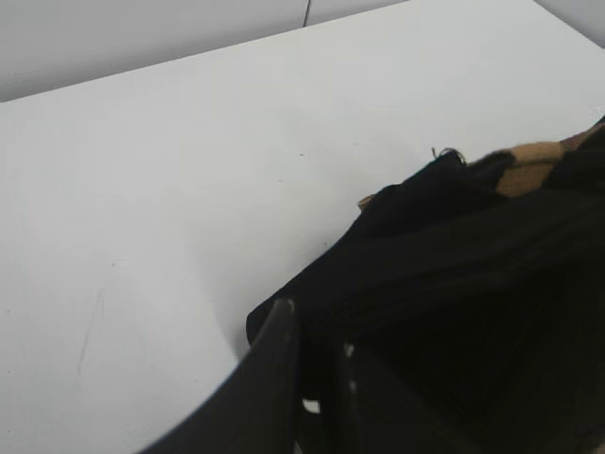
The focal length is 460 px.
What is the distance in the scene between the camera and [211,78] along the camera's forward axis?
44.9 cm

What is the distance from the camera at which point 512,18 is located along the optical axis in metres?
0.658

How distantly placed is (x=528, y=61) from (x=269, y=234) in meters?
0.444

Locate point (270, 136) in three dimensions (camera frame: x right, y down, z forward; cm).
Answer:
(-2.9, -6.8, 42.0)

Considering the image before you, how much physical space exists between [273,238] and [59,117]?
0.663ft

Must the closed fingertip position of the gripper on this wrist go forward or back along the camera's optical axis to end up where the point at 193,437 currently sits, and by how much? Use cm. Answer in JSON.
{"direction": "back", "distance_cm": 5.7}

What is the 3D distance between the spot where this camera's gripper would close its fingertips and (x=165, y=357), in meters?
0.194

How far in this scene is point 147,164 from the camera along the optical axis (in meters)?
0.372

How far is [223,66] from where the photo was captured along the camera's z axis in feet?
1.525

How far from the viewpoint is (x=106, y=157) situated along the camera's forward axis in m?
0.367

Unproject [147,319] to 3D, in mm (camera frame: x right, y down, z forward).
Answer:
(-98, 68, 297)

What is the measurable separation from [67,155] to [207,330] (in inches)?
7.04

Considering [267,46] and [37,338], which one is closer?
[37,338]

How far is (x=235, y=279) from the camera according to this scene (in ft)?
1.071

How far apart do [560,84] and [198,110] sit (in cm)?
44.4

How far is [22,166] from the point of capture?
1.132 ft

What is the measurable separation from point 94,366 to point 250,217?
0.147 m

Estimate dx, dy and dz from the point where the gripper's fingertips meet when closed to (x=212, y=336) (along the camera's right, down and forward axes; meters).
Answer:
(-0.060, 0.048, 0.179)

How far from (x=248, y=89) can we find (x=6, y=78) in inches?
8.00

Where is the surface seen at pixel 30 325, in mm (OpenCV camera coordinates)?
(-162, 68, 280)

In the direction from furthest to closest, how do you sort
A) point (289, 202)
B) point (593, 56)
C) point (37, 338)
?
point (593, 56) → point (289, 202) → point (37, 338)

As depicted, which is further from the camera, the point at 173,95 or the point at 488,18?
the point at 488,18

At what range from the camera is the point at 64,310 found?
290mm

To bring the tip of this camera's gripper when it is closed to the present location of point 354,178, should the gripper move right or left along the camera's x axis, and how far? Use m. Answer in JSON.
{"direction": "right", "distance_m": 0.044}

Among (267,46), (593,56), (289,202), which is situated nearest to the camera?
(289,202)

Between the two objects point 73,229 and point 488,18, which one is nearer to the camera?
point 73,229

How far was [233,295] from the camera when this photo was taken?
31.9 centimetres
